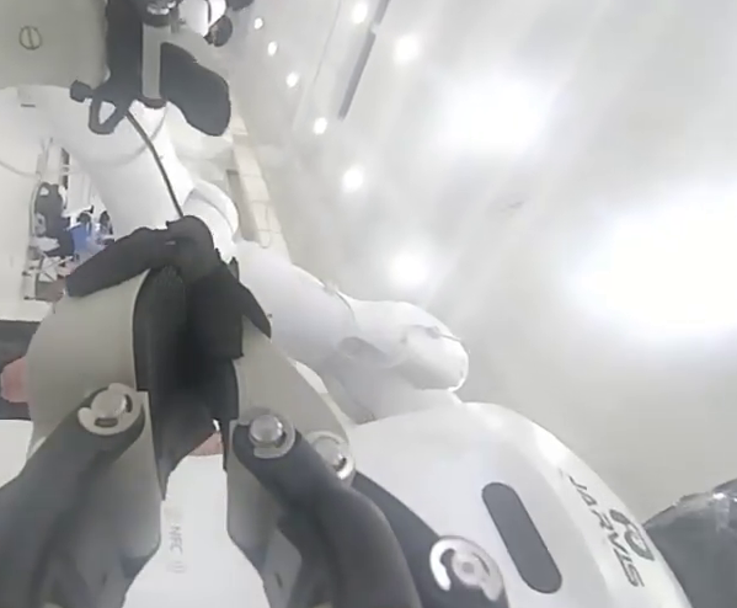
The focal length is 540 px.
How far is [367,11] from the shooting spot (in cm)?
590.1

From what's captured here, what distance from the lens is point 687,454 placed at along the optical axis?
2976 millimetres

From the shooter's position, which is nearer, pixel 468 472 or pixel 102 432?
pixel 102 432

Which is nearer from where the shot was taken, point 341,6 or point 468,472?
point 468,472

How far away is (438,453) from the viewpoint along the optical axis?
0.419 m

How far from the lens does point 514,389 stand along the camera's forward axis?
3970mm

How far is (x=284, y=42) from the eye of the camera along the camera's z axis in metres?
7.028

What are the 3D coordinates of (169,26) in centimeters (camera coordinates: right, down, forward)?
(-9.2, -13.0, 23.6)

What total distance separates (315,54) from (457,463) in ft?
22.923

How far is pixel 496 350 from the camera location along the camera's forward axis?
4.205 meters

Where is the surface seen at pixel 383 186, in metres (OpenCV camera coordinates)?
(0.055, -1.161, 5.638)

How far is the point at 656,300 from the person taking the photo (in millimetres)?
2960

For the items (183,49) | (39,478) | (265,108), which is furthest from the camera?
(265,108)

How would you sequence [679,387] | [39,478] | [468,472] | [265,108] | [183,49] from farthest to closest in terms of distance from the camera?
[265,108] > [679,387] > [468,472] > [183,49] > [39,478]

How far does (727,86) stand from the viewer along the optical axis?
2.848m

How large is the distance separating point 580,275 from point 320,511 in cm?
348.3

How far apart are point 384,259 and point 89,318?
540.2cm

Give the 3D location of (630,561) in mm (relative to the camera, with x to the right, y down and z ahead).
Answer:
(139, 149, 384)

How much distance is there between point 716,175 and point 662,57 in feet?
2.246

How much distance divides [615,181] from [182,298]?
342.3 centimetres

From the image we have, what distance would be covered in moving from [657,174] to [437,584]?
10.895ft

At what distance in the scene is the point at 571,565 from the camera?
36.5 centimetres

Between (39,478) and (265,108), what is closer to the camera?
(39,478)
